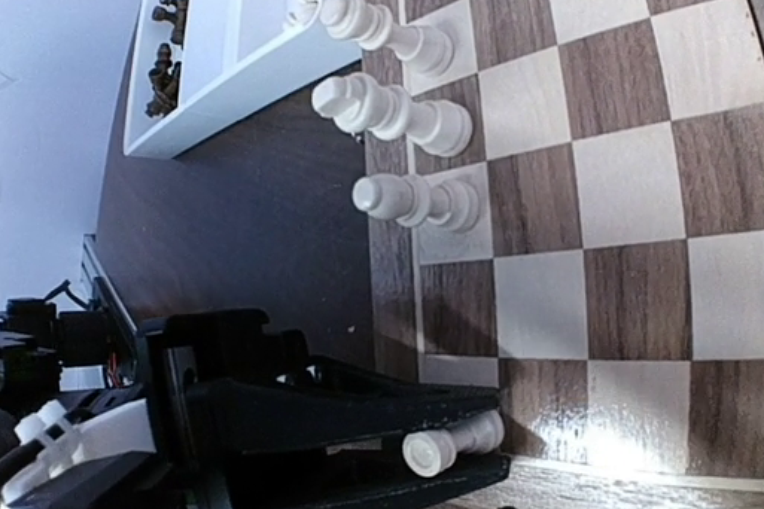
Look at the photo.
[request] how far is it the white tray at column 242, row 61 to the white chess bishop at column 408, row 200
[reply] 15 centimeters
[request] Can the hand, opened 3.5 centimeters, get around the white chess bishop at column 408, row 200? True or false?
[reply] true
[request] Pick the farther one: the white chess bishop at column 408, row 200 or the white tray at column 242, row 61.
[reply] the white tray
